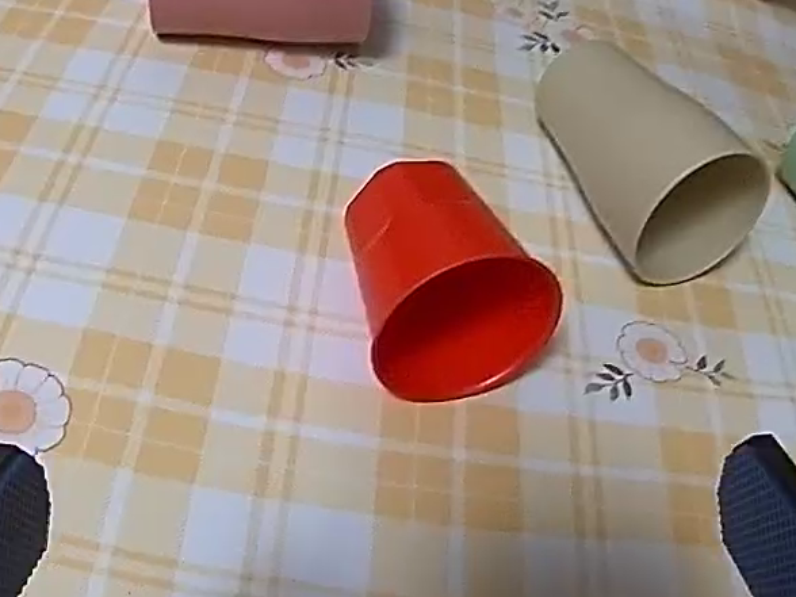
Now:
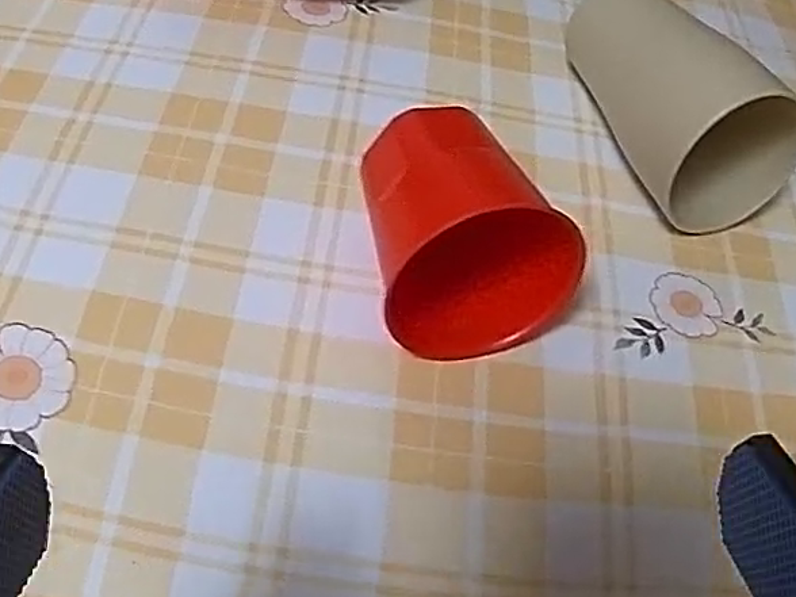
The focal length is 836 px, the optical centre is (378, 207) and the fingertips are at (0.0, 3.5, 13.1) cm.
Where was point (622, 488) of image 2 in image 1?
[594, 523]
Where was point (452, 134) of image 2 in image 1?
[435, 186]
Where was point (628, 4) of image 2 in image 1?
[595, 64]
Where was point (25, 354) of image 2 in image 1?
[19, 388]
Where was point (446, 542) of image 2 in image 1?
[429, 572]
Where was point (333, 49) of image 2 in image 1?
[314, 101]
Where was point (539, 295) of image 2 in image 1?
[517, 340]
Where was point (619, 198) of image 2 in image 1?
[587, 250]
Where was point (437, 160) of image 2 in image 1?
[421, 210]
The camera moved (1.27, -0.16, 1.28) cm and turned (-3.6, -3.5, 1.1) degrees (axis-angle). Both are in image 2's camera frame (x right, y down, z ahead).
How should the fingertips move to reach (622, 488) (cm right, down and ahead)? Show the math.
Match in image 1: (594, 523)
Lens distortion: large, but it has little effect on this depth
Without the rotation = (594, 523) rotated by (3.6, 3.5, -1.1) degrees = (650, 465)
Shift in x = 650 - 622 = 28 px
Pixels from centre = 650 - 378 = 272 px
Depth = (focal length × move right - pixels from centre × move ahead) / shift = (836 × 1.27 - 272 × 1.28) / 28 = (1061.72 - 348.16) / 28 = 713.56 / 28 = 25.5 cm
Right of the camera ≈ 8.0 cm
Down from the camera ≈ 9.2 cm
From the fingertips = (right, down, depth) - fingertips = (8.0, 9.2, 25.5) - (0.0, 3.5, 13.1) = (8.0, 5.7, 12.4) cm
Between the fingers? no
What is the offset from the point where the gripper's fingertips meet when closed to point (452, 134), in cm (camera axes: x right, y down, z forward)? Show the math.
Match in image 1: (435, 186)
Lens distortion: small
Without the rotation = (435, 186) rotated by (3.6, 3.5, -1.1) degrees = (486, 131)
Shift in x = 486 - 452 = 34 px
Pixels from centre = 486 - 378 = 108 px
Depth = (focal length × move right - pixels from centre × move ahead) / shift = (836 × 1.27 - 108 × 1.28) / 34 = (1061.72 - 138.24) / 34 = 923.48 / 34 = 27.2 cm
Right of the camera = (x - centre x) × depth / focal length = (452 - 378) × 27.2 / 836 = 2.4 cm
Down from the camera = (y - centre y) × depth / focal length = (134 - 207) × 27.2 / 836 = -2.4 cm
From the fingertips = (right, down, depth) - fingertips = (2.4, -2.4, 27.2) - (0.0, 3.5, 13.1) = (2.4, -5.9, 14.1) cm
Between the fingers? no
